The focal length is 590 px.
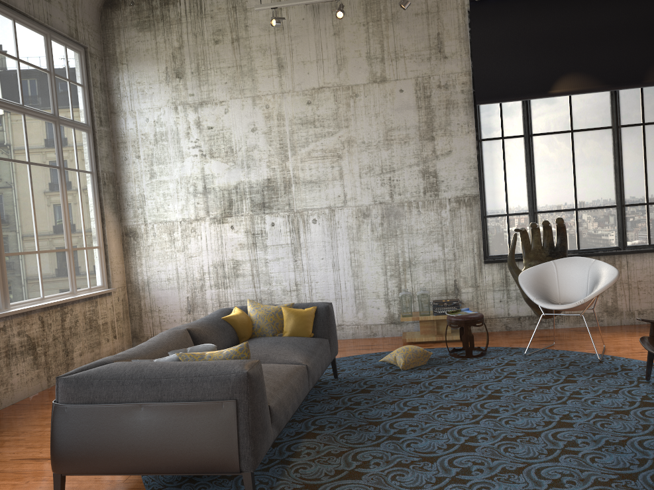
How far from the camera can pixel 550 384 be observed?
530 cm

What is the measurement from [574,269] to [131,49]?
22.0 ft

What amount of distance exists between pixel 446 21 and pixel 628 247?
3.85 m

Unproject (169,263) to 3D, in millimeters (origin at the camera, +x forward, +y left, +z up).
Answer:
(8605, 2310, -278)

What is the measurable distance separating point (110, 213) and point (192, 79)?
2.25 m

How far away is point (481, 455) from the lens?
383 centimetres

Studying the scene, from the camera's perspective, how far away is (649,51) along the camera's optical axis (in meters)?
7.52

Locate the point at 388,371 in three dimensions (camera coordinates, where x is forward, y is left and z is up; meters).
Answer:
(6.25, -0.66, -1.35)

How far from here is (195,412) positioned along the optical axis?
329 cm

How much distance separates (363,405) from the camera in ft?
16.8

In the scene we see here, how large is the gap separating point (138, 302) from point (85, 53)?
141 inches

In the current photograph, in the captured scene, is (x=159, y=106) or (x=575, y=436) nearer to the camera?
(x=575, y=436)

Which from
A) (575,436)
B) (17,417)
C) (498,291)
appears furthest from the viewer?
(498,291)

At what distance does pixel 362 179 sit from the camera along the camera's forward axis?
8146mm

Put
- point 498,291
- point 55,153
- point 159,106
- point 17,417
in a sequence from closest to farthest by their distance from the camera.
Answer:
point 17,417
point 55,153
point 498,291
point 159,106

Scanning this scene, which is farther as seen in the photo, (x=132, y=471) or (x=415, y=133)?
(x=415, y=133)

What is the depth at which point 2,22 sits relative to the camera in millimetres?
6613

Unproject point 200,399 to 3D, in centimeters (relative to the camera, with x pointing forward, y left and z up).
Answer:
(330, 72, -87)

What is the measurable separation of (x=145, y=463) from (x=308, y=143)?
18.5ft

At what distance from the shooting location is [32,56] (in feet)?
23.3

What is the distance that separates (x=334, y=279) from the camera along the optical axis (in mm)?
8258

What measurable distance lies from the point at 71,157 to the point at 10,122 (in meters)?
1.17

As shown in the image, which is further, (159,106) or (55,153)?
(159,106)
